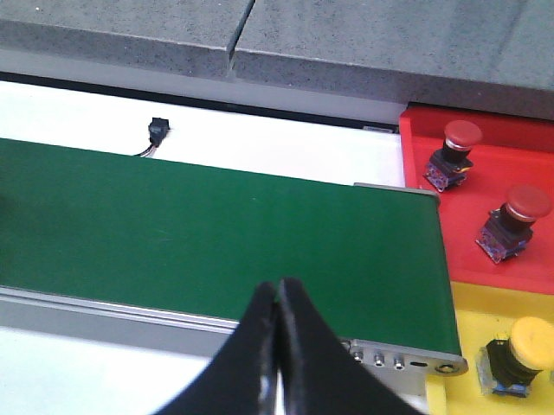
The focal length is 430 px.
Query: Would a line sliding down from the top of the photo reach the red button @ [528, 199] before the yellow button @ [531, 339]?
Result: yes
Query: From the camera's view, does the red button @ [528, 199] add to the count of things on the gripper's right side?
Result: yes
